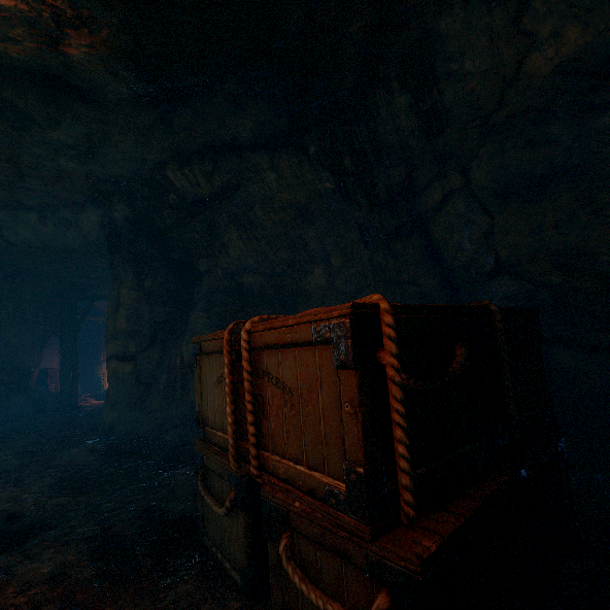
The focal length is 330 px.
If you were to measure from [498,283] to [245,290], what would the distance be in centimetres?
510

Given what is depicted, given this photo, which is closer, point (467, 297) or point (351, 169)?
point (351, 169)

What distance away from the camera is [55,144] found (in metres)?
5.49

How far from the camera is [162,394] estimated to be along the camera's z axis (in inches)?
276

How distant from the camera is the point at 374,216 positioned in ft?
17.8

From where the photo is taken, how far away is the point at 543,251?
12.7 ft

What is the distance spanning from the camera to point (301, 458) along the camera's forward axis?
1.61 metres

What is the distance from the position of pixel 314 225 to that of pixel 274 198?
965mm

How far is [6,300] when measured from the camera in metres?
10.6

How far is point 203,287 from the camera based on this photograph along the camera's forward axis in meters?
7.62

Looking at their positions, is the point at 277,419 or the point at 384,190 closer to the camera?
the point at 277,419

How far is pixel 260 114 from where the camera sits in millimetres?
5047

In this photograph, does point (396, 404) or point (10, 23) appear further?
point (10, 23)

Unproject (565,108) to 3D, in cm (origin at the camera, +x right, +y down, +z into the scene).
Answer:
(299, -225, 378)

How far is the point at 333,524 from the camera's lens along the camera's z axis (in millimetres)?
1387

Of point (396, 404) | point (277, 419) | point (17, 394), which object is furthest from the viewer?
point (17, 394)

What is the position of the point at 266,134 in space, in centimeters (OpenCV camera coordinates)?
(-64, -284, 555)

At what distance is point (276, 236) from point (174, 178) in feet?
7.05

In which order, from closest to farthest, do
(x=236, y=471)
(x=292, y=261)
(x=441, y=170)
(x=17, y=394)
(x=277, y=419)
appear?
(x=277, y=419) → (x=236, y=471) → (x=441, y=170) → (x=292, y=261) → (x=17, y=394)

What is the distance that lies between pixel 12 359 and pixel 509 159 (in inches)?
556

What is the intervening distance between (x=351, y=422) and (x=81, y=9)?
391 cm

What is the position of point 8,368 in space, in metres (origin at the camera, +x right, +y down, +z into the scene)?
(-9.42, 2.02, 10.59)

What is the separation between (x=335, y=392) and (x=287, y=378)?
1.22 ft
